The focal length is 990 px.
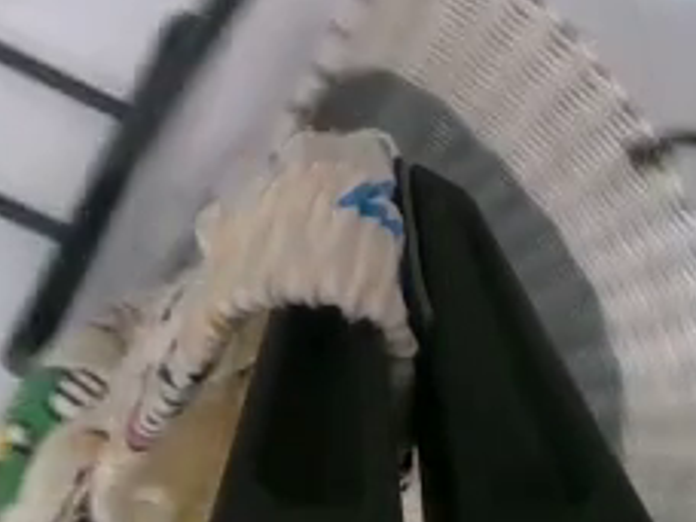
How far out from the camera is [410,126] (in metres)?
0.83

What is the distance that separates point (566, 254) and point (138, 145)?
0.37m

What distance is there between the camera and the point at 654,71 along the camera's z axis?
1.33 meters

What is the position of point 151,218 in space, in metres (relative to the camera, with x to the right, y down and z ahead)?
(-0.200, -0.044, 0.993)

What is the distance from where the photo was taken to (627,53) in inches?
51.97

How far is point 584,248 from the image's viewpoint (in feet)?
2.57

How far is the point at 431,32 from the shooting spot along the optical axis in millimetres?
741

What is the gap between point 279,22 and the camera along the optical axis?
1.11 metres

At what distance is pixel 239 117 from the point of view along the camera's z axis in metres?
1.06

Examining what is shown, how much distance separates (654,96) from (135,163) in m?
0.74

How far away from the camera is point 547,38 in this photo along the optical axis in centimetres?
69.4

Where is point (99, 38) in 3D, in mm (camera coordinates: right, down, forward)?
(-260, -233, 1012)

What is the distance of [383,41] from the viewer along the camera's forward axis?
2.455 feet

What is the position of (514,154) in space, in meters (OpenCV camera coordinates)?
(0.130, -0.085, 0.787)
